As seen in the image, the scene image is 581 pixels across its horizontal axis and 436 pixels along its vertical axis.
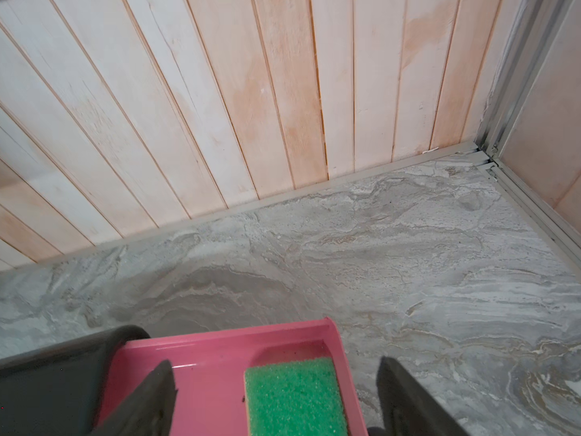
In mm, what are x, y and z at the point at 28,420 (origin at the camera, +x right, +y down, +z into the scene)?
(-158, 114, 152)

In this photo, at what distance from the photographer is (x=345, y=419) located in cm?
18.1

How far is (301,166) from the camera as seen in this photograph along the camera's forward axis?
48.1cm

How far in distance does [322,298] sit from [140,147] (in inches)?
14.08

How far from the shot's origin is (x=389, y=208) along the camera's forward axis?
0.425 meters

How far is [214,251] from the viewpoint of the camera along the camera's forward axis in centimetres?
44.6

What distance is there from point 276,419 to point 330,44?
0.392m

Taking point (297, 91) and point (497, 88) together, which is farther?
point (497, 88)

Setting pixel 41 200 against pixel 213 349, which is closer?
pixel 213 349

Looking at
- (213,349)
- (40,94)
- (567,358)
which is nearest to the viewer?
(213,349)

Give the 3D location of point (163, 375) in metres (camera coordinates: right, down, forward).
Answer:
(-0.042, 0.048, 0.086)

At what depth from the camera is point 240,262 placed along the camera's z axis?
16.58 inches

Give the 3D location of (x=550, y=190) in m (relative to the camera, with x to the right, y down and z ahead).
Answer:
(0.384, -0.038, 0.412)

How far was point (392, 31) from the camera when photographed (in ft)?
1.178

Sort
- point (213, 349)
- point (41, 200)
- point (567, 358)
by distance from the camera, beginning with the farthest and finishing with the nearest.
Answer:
point (41, 200) → point (567, 358) → point (213, 349)

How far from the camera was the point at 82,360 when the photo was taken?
6.61 inches

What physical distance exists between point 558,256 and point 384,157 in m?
0.263

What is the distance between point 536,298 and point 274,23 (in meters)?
0.432

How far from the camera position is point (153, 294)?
0.419 m

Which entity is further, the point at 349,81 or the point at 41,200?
the point at 41,200

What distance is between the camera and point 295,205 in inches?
18.49

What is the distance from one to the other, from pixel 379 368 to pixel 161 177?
1.537ft

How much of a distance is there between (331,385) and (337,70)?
36.3cm
